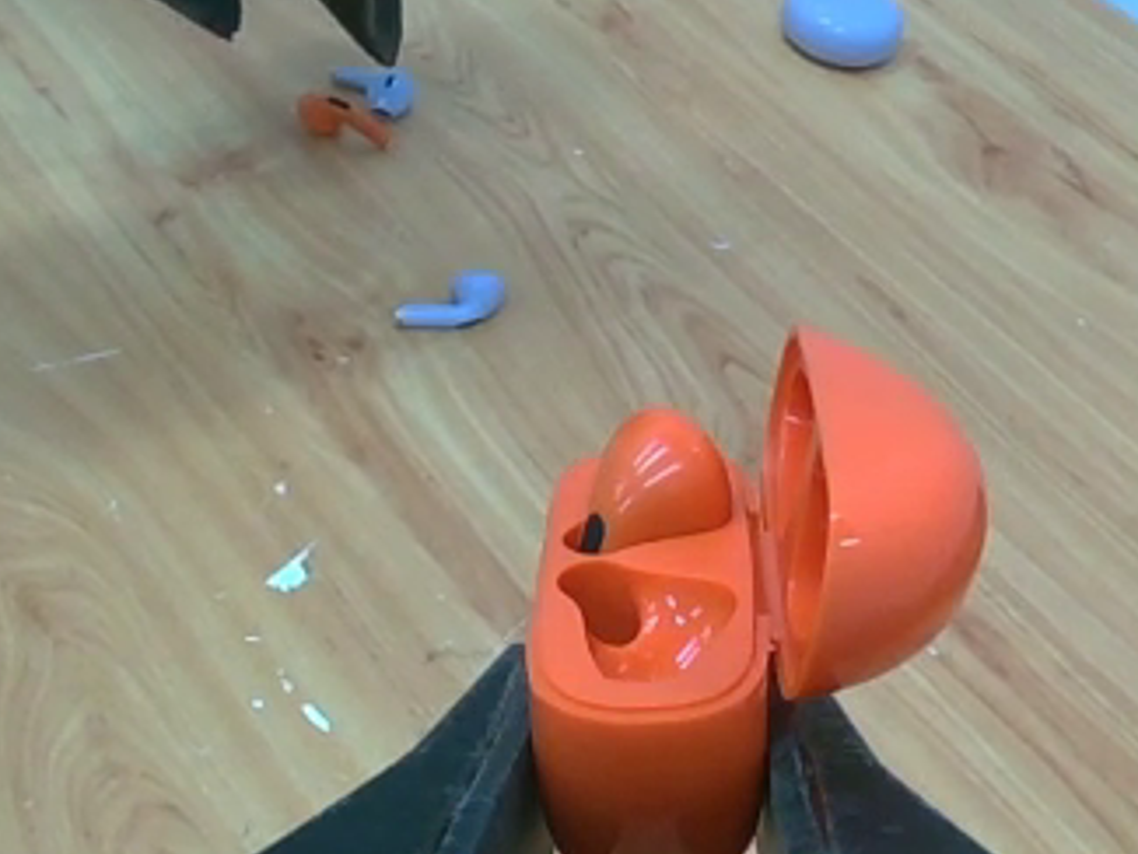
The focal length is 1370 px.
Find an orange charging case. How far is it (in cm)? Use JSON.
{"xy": [670, 638], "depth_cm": 11.6}
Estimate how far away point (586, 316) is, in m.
0.417
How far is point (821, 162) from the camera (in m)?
0.501
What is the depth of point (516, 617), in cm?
33.6
